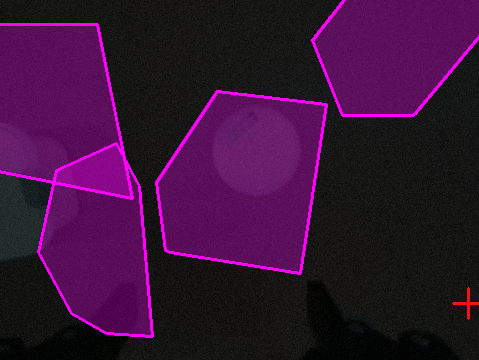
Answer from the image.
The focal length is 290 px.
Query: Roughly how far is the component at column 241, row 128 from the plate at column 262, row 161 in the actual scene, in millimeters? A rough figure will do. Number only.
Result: 87
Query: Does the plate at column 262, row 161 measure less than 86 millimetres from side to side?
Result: no
